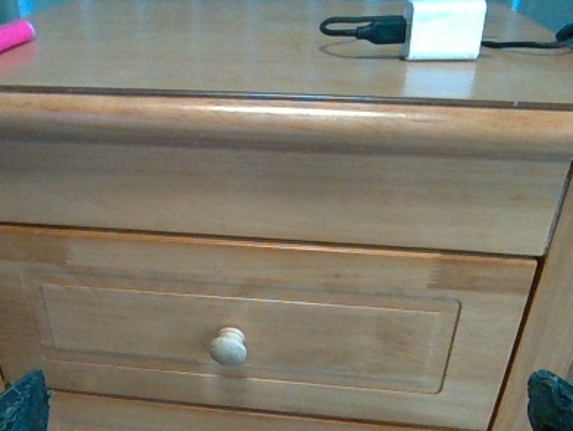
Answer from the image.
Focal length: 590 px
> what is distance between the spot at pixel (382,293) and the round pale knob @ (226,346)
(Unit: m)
0.105 m
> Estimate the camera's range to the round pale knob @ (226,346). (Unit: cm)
37.7 cm
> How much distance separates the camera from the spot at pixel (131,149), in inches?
12.8 in
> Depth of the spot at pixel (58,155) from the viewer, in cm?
33.1 cm
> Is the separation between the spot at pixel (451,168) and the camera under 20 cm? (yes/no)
No
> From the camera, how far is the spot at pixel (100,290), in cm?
37.7 cm
